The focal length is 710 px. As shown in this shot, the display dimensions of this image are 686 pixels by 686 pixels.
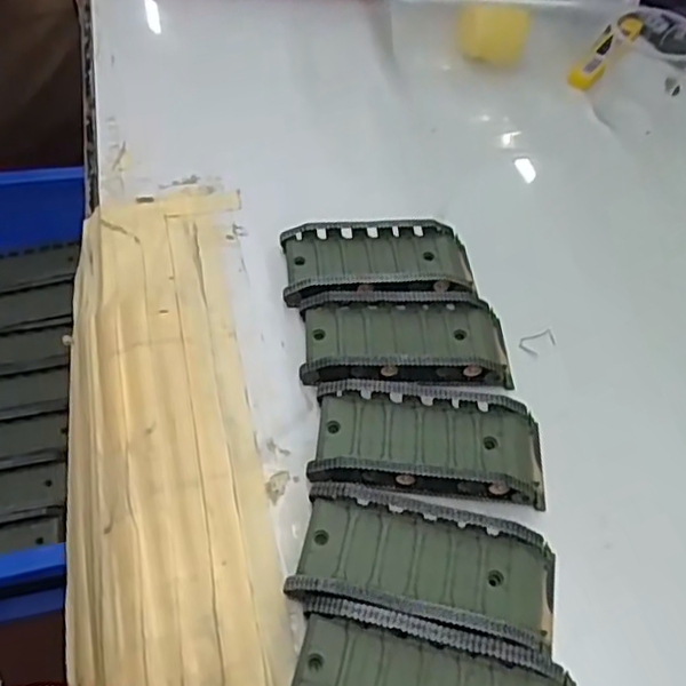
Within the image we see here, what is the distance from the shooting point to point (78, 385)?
0.322 metres

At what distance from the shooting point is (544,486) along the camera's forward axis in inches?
11.75

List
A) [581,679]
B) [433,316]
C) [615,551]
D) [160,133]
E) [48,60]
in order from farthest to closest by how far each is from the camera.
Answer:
[48,60] → [160,133] → [433,316] → [615,551] → [581,679]

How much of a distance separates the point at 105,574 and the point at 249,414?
0.288ft

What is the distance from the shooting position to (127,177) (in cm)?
40.2

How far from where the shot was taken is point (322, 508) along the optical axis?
0.908ft

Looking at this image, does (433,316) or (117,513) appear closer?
(117,513)

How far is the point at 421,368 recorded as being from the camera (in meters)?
0.316

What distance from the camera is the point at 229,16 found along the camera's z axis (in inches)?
20.50

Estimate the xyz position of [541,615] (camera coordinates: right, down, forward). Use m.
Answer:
(0.073, 0.100, 0.260)

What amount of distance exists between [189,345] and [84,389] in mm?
50

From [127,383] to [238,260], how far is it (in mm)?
92

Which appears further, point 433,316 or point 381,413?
point 433,316

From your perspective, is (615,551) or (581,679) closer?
(581,679)

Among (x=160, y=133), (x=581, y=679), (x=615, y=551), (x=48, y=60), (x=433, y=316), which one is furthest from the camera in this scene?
(x=48, y=60)

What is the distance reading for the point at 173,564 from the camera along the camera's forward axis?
0.260 m

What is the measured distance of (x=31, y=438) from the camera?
21.12 inches

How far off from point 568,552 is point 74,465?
204 mm

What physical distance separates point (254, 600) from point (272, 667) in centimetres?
2.4

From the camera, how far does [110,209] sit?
1.254ft

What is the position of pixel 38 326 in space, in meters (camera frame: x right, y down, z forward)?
(-0.257, -0.014, 0.601)

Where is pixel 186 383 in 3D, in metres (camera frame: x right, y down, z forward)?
(-0.068, 0.018, 0.309)

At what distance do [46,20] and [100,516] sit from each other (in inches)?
25.02
